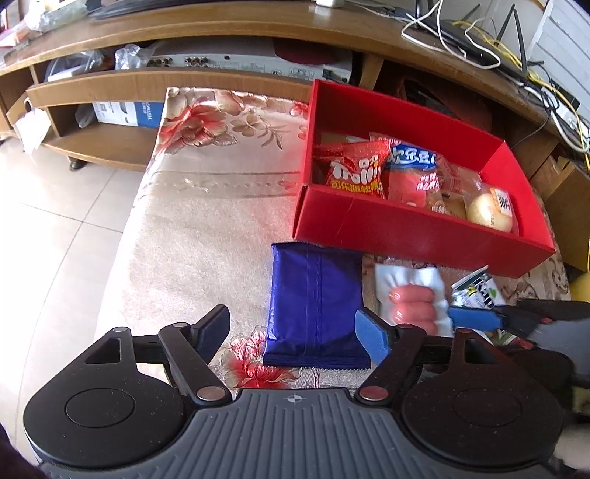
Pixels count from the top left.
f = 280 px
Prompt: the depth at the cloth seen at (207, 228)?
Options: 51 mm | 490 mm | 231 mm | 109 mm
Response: 231 mm

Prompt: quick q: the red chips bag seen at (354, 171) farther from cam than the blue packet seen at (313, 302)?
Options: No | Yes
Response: Yes

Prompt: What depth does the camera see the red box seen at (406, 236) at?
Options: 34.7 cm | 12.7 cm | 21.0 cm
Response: 21.0 cm

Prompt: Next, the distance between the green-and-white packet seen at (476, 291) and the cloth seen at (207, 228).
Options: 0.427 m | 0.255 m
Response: 0.255 m

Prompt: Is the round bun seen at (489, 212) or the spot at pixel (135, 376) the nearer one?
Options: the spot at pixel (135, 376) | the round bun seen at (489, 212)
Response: the spot at pixel (135, 376)

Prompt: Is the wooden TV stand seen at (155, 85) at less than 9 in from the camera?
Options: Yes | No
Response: No

